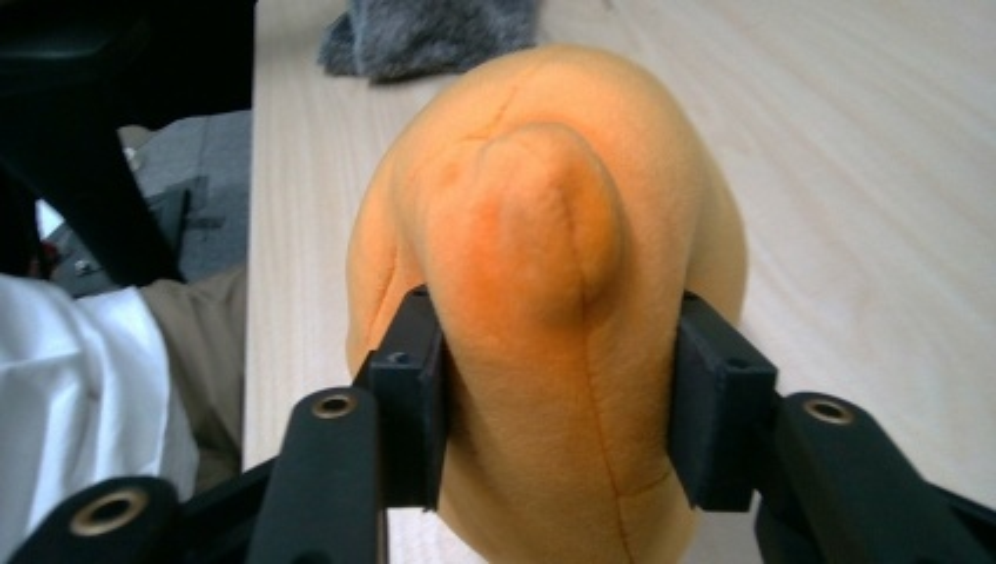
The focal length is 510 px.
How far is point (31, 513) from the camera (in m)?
0.241
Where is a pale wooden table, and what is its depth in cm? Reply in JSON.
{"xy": [872, 177], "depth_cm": 23.8}
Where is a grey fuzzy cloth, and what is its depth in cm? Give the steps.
Position in the image: (428, 36)
Opposite edges: (322, 42), (534, 42)
Size in the image = 534 - 322 = 212 px
Actual size ≈ 14.6 cm
Depth = focal length · actual size / size in the image = 510 · 14.6 / 212 = 35.1 cm
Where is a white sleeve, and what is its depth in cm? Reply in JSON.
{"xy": [83, 400], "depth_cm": 27.8}
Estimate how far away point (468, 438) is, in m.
0.083
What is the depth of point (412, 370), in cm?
6.9
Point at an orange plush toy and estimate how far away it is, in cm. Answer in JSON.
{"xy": [546, 292], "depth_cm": 7.0}
